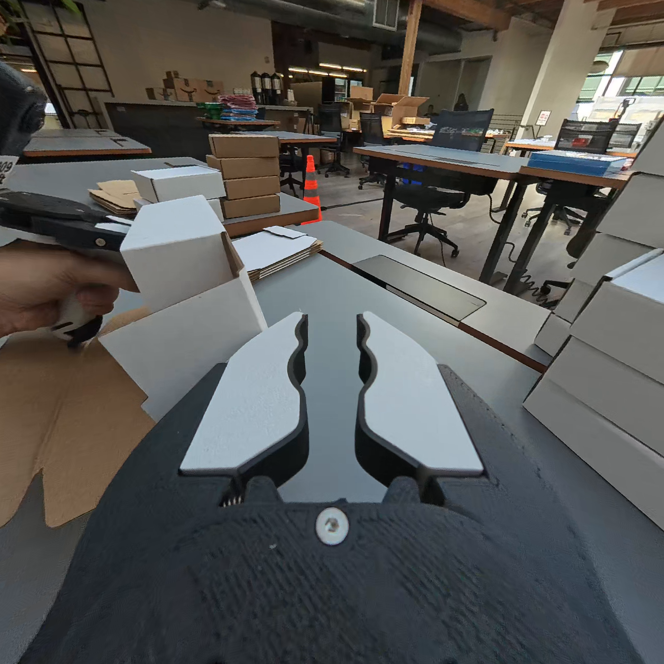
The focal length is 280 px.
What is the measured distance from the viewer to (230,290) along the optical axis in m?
0.116

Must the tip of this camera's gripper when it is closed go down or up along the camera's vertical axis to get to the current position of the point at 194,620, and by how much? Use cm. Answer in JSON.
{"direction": "down", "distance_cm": 4.9}

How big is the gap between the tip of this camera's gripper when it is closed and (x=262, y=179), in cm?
71.4

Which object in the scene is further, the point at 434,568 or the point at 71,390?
the point at 71,390

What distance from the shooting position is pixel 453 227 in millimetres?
3108

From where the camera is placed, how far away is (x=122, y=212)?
2.216 feet

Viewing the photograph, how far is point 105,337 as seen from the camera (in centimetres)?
11.3

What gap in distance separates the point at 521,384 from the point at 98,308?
1.514 ft

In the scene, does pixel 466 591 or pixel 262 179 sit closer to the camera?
pixel 466 591

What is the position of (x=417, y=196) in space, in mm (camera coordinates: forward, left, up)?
(2261, -698, 1102)

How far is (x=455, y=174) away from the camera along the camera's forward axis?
1.676m

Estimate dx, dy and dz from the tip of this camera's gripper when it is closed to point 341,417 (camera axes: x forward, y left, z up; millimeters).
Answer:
(148, -10, -98)

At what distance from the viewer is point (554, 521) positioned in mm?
54

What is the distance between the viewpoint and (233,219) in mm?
706

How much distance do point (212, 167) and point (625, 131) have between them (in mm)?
5208

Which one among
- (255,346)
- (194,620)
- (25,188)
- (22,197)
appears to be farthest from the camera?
(25,188)

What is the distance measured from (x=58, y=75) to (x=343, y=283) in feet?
25.672

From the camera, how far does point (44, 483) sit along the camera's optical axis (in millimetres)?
174

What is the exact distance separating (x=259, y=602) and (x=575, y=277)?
1.394 ft

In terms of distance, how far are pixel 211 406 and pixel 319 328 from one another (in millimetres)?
336

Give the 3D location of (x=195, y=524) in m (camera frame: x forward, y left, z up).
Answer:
(0.050, 0.024, -0.035)

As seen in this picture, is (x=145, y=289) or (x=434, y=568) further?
(x=145, y=289)

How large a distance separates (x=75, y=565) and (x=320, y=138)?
3.538m

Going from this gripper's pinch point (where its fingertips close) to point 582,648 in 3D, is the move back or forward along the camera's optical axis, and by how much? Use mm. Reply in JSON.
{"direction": "back", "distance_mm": 107}

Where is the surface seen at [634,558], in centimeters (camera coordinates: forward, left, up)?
(20.6, -22.4, -16.8)

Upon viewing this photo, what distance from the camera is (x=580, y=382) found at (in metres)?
0.248

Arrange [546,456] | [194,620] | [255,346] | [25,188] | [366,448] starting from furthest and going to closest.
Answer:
[25,188] → [546,456] → [255,346] → [366,448] → [194,620]
